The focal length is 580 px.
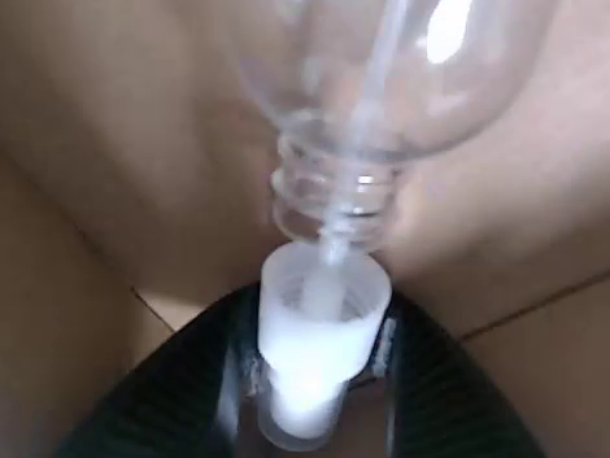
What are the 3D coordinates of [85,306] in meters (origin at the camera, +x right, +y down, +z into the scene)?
(-0.045, 0.016, 0.121)

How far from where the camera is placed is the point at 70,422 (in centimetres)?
10.6

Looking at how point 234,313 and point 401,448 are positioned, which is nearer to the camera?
point 401,448

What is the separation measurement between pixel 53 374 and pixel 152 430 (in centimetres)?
2.8

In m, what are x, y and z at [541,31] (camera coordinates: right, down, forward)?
(0.041, -0.034, 0.100)

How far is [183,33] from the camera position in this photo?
106 mm

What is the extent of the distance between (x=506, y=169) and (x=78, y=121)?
0.083 metres

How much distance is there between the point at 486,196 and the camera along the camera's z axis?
4.56 inches

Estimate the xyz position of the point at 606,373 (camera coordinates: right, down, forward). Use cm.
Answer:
(5.6, 2.7, 10.6)

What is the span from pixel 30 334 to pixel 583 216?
10.7 centimetres

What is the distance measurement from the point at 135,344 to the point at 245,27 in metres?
0.072

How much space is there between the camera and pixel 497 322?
13.0cm

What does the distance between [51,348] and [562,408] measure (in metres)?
0.095

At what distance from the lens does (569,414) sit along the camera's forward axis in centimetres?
10.5

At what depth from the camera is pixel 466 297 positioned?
0.128 metres

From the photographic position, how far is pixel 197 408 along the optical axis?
9.5 centimetres

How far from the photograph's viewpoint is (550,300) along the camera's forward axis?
126 mm

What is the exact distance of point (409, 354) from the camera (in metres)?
0.109

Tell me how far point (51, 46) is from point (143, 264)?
0.154 ft
